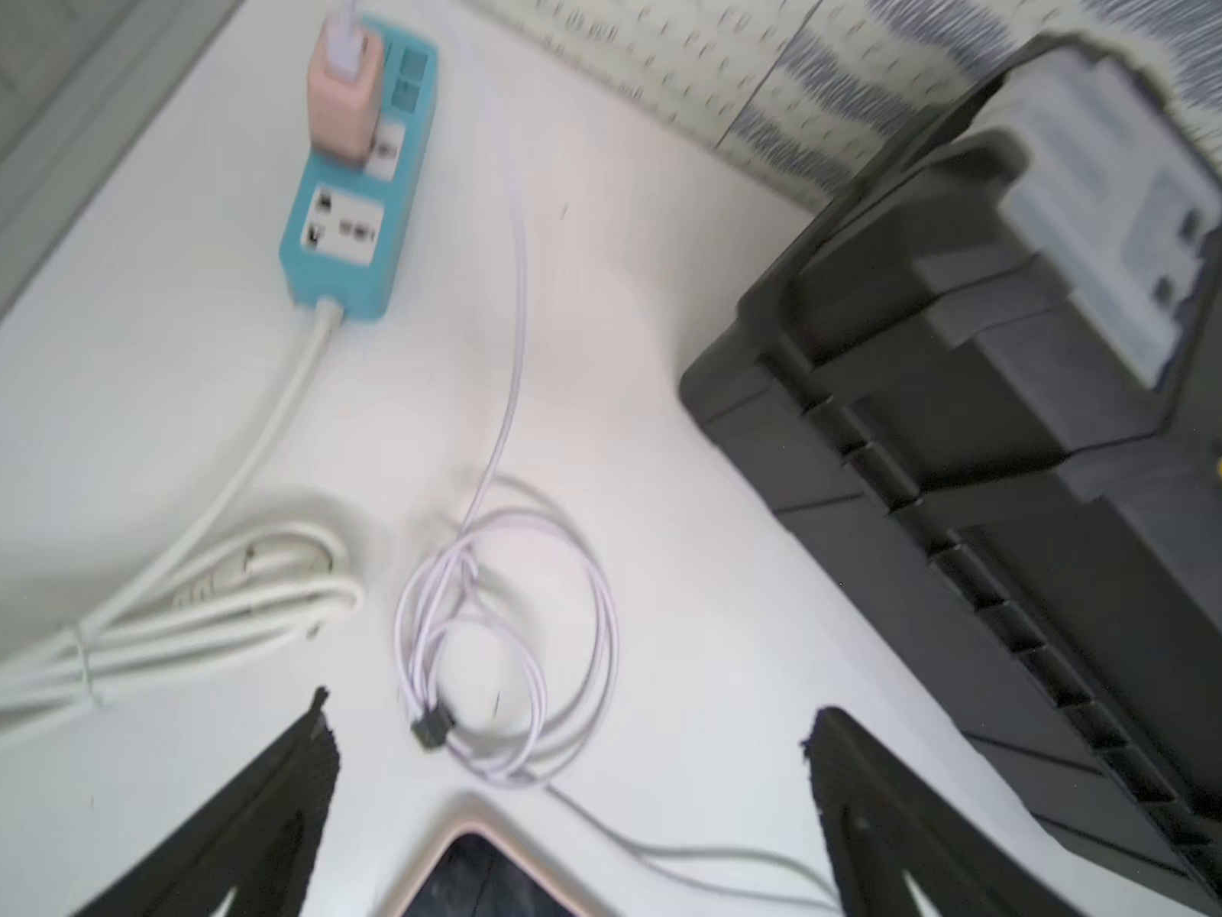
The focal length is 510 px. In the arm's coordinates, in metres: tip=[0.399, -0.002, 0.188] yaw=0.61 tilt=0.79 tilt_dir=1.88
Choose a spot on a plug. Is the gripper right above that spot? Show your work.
Plug: at (346, 68)
Going straight down, the gripper lands at: (473, 655)
Error right in the image ≈ -0.074 m
Error up in the image ≈ 0.232 m
Image right, in the arm's axes = (cos(yaw), sin(yaw)) = (cos(0.61), sin(0.61)) = (0.820, 0.573)
Image up, in the arm's axes = (-sin(yaw), cos(yaw)) = (-0.573, 0.820)
Move = error right · image right + error up · image up = -0.074 · (0.820, 0.573) + 0.232 · (-0.573, 0.820) = (-0.194, 0.148) m
Goal = tip + move = (0.399, -0.002) + (-0.194, 0.148) = (0.205, 0.146) m
Distance to move = √((-0.194)² + 0.148²) = 0.244 m
Lined up (within 0.02 m)? 0.244 ≥ 0.02, so no
